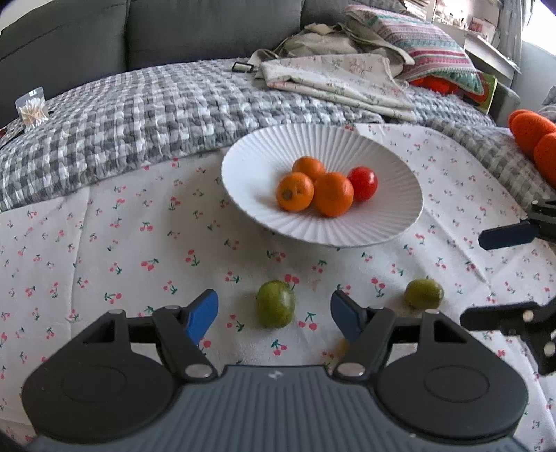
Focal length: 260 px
When pixel column 145, row 130 and pixel column 330, row 51 are compared by camera distance, the farther is pixel column 330, row 51.
Relative to the camera, pixel column 221, row 32 sits at a depth of 23.3 inches.
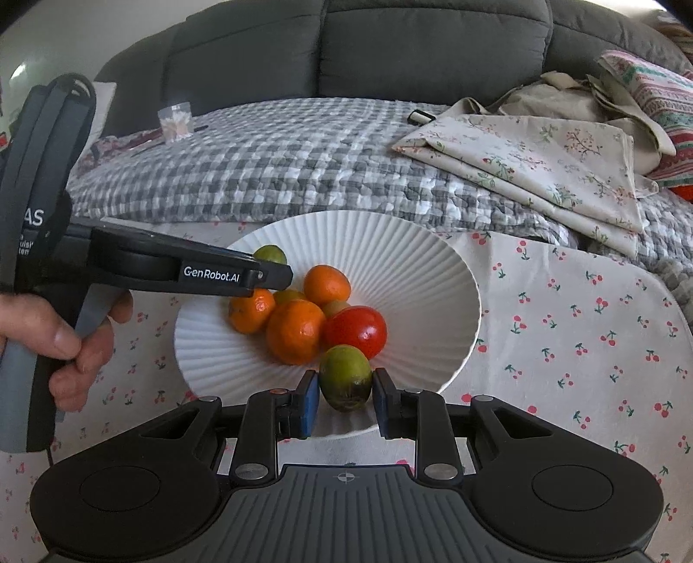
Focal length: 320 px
When pixel column 587, row 297 and pixel column 98, row 322 are compared by camera distance, the farther is pixel column 587, row 297.
Relative to the camera, pixel column 387, row 117 sits at a depth of 21.0 inches.
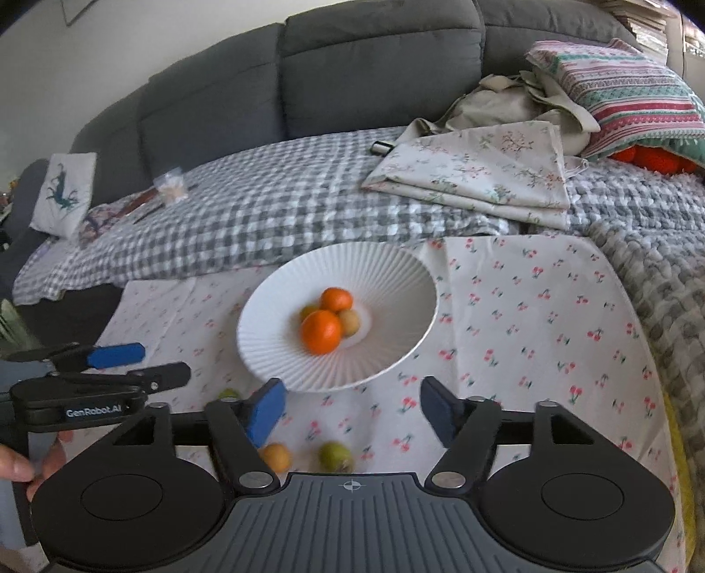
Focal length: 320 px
When pixel column 346, row 50 and pixel column 223, row 507 are compared by camera distance, the farther is pixel column 346, row 50.
Relative to the camera, pixel column 332, row 164 sits at a depth of 23.5 inches.
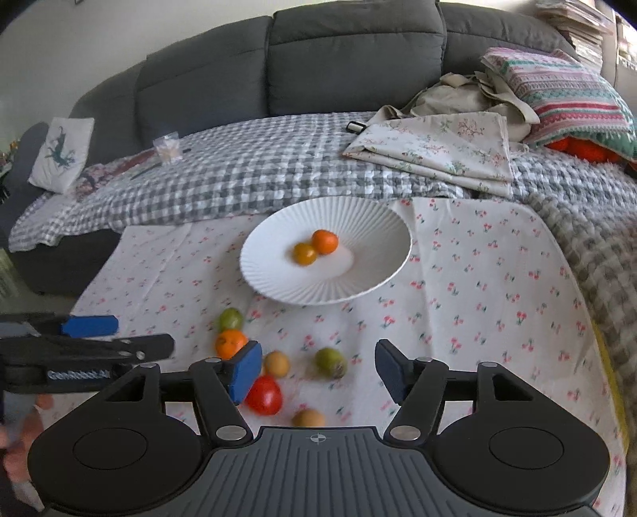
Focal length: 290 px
When pixel column 371, row 315 and pixel column 331, row 26 are compared by camera distance, the farther is pixel column 331, row 26.
Relative to the camera, pixel column 549, row 143 sits at a depth of 17.7 inches.
